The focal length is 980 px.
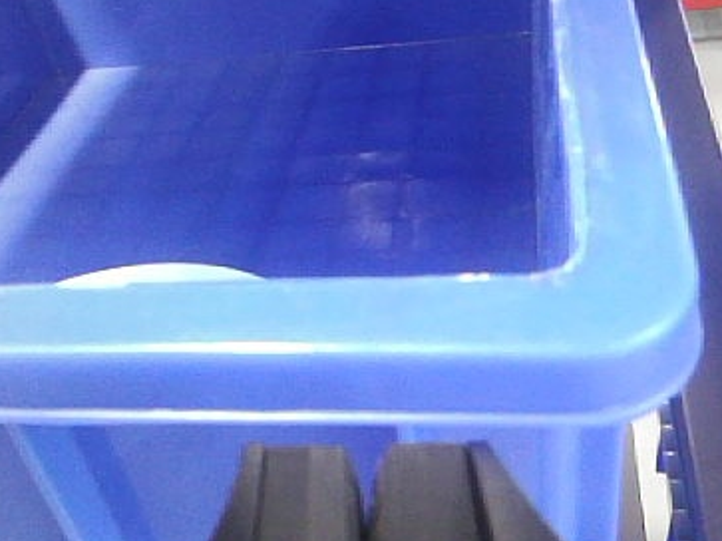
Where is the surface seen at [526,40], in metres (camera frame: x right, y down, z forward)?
(0.097, -0.136, 0.577)

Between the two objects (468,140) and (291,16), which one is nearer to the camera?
(468,140)

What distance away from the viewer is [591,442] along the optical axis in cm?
14.3

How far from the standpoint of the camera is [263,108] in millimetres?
561

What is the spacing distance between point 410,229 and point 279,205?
0.071 m

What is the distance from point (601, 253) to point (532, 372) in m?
0.023

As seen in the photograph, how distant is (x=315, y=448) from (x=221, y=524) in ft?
0.046

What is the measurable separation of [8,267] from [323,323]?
0.379 meters

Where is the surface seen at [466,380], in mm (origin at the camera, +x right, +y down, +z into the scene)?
(13, 14, 124)

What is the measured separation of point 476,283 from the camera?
0.134 m

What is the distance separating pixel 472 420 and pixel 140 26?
0.540 metres

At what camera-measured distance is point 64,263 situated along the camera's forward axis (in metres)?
0.468

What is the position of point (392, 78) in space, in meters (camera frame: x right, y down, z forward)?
(0.018, -0.111, 0.564)

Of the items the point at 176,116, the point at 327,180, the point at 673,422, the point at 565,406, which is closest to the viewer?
the point at 565,406

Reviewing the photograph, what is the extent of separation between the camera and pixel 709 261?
1.246 feet

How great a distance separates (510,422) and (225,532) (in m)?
0.046

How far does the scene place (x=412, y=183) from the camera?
1.560 feet

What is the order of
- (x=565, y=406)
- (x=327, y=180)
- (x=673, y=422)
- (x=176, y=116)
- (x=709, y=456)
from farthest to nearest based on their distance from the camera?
(x=176, y=116)
(x=327, y=180)
(x=673, y=422)
(x=709, y=456)
(x=565, y=406)

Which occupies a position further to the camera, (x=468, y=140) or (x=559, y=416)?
(x=468, y=140)

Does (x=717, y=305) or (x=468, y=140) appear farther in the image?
(x=468, y=140)

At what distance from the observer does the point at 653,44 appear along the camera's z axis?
1.662 feet

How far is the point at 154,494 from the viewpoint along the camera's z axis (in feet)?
0.571

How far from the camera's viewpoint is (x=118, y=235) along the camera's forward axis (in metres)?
0.479
